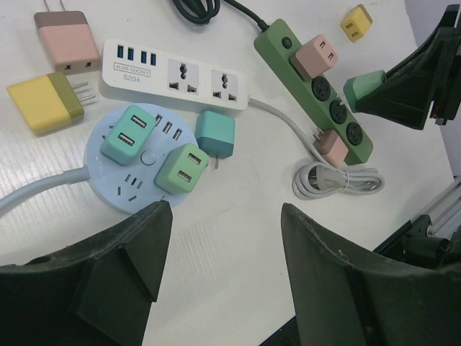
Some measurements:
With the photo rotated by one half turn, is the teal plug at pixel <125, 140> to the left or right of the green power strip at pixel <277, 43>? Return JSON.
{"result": "right"}
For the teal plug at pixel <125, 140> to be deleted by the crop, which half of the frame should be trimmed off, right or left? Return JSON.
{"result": "left"}
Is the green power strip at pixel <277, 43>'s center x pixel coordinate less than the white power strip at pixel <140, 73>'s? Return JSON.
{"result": "no"}
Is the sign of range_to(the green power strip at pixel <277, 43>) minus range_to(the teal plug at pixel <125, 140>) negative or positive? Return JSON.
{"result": "positive"}
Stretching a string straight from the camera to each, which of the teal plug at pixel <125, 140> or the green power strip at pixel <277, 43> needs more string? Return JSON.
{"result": "the green power strip"}
